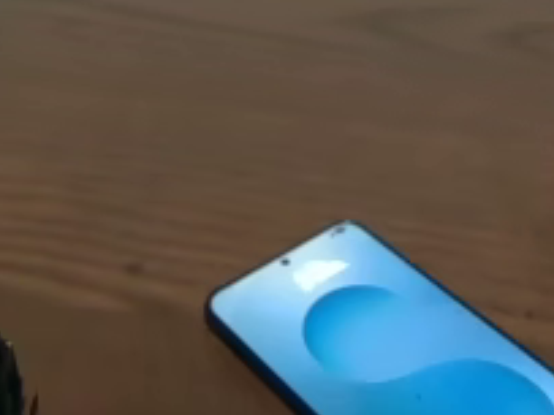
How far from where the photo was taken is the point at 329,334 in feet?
1.034

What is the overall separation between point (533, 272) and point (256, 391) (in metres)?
0.124

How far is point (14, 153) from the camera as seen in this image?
41.0cm

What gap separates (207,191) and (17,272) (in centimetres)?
8.5

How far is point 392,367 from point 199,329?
71 mm

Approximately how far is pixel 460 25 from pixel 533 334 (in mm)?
249

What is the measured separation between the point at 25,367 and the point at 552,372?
178 mm

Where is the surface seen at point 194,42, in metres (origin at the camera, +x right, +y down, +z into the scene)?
(-0.045, -0.093, 0.494)

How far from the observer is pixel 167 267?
1.161ft

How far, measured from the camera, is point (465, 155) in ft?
1.363

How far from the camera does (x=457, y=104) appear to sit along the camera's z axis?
0.450m

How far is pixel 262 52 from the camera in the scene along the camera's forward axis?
48.8cm

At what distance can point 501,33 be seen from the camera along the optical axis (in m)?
0.515

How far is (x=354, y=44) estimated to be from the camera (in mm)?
497

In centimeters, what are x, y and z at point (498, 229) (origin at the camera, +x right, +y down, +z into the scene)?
(9.5, 0.9, 37.4)

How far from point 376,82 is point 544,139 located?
0.094 m

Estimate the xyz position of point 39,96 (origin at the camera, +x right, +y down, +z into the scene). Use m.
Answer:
(-0.116, -0.056, 0.447)

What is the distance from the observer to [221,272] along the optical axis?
13.83 inches
